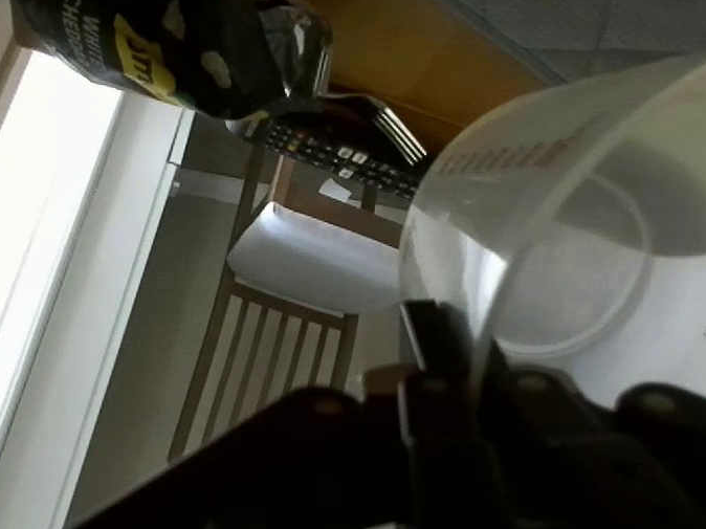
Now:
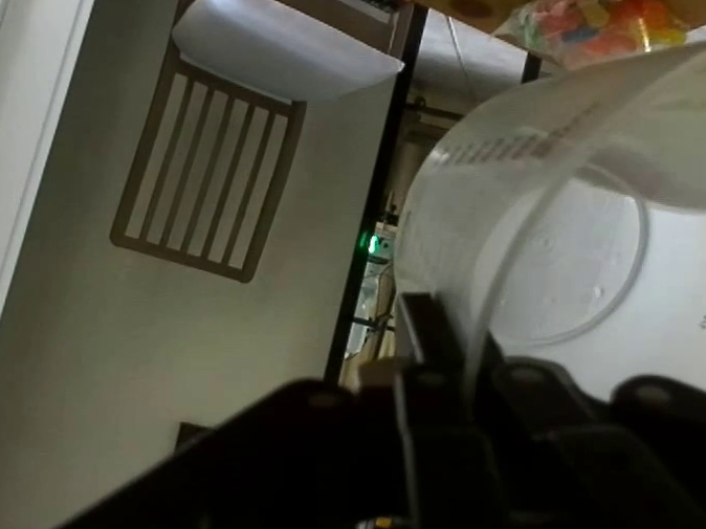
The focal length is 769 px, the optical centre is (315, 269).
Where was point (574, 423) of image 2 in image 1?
on the gripper
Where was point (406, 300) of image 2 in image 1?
on the gripper
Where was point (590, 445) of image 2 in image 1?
on the gripper
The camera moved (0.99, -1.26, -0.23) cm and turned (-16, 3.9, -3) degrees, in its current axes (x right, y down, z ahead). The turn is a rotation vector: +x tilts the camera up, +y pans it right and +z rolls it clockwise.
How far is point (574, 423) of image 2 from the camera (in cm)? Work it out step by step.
In image 1: it moves with the camera, so can't triangulate
Estimated depth: about 11.9 cm
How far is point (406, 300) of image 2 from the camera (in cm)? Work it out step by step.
In image 1: it moves with the camera, so can't triangulate
Estimated depth: about 16.2 cm
